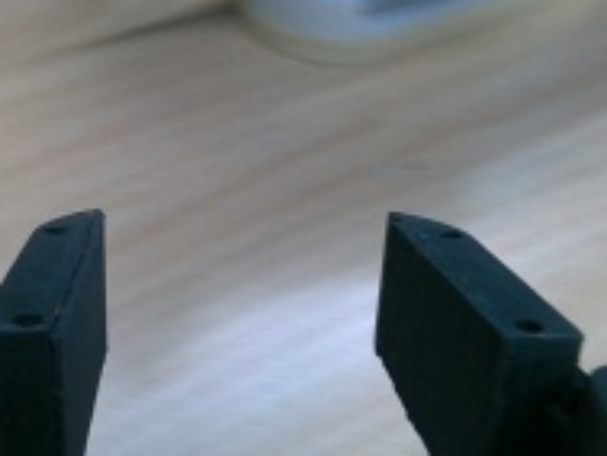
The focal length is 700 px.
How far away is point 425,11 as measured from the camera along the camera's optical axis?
237mm

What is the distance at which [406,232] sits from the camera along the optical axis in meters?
0.10

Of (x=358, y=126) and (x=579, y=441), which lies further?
(x=358, y=126)

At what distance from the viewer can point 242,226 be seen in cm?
18.6

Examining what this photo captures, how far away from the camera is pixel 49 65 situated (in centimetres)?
21.2

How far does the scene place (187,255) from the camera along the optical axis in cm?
17.6

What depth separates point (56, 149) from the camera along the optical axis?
19.1cm

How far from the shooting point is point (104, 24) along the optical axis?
0.23 m

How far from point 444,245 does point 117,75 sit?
15.1 cm

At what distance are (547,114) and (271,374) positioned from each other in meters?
0.13

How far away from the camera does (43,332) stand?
2.67 inches

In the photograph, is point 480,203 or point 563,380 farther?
point 480,203

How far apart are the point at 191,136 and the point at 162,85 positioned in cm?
2.5

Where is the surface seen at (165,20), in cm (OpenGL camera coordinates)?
(-4.8, 7.2, -23.8)

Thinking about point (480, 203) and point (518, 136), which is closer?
point (480, 203)

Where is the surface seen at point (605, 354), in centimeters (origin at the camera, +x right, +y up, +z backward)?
(7.1, -3.0, -18.2)

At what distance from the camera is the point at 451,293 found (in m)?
0.09

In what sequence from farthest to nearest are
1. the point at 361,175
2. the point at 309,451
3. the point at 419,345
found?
1. the point at 361,175
2. the point at 309,451
3. the point at 419,345

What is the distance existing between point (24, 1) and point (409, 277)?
7.68 inches

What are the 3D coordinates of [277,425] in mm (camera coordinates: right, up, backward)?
(-6, -43, -153)

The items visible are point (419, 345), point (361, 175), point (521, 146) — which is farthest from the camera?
point (521, 146)

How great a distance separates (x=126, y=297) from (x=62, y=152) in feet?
0.17

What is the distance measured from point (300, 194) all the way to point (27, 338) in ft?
0.44
